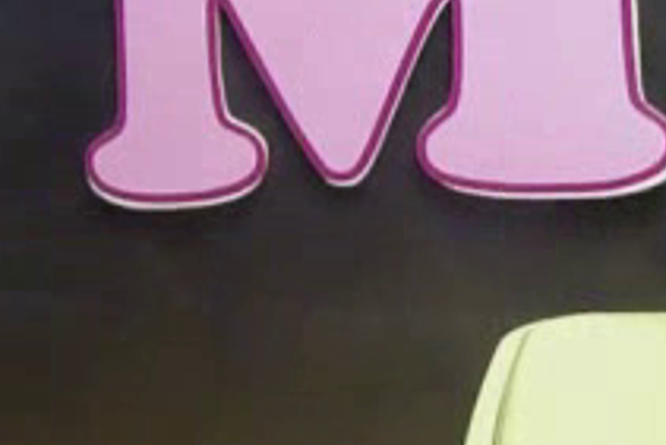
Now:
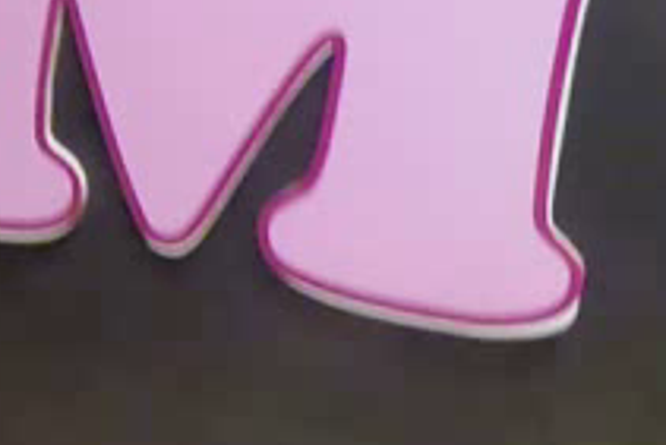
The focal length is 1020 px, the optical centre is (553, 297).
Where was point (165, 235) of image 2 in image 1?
[341, 172]
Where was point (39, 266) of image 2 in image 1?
[229, 227]
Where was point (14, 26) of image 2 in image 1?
[177, 32]
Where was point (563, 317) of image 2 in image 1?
out of view
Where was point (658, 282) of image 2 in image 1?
out of view
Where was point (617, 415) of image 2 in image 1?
out of view
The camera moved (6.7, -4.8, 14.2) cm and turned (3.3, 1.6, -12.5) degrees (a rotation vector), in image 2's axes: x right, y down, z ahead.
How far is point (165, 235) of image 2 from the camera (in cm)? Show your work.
Same point in image 1: (341, 172)
Lens distortion: too large to triangulate
Depth ≈ 49.2 cm
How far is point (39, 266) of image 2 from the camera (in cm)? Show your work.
Same point in image 1: (229, 227)
Lens distortion: too large to triangulate
Depth ≈ 50.4 cm
